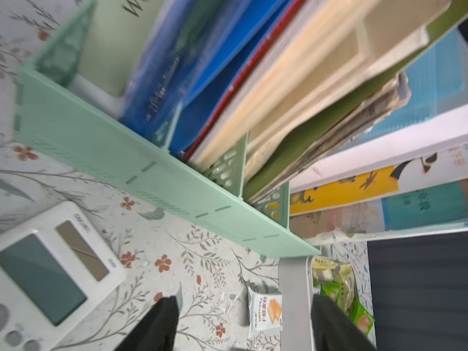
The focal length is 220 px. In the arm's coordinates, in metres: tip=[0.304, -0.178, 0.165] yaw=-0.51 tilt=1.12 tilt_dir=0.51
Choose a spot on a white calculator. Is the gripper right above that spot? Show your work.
White calculator: pixel (15, 292)
Going straight down, the gripper lands at: (112, 296)
Gap right in the picture ~ -0.064 m
Gap up in the picture ~ 0.004 m
Picture right, in the arm's axes = (cos(yaw), sin(yaw)) = (cos(-0.51), sin(-0.51)) = (0.873, -0.488)
Picture up, in the arm's axes = (-sin(yaw), cos(yaw)) = (0.488, 0.873)
Move = gap right * picture right + gap up * picture up = -0.064 * (0.873, -0.488) + 0.004 * (0.488, 0.873) = (-0.054, 0.035) m
Target = tip + move = (0.304, -0.178) + (-0.054, 0.035) = (0.250, -0.143) m
Length of the move = sqrt((-0.054)**2 + 0.035**2) = 0.064 m
Lined up (within 0.02 m)? 0.064 >= 0.02, so no
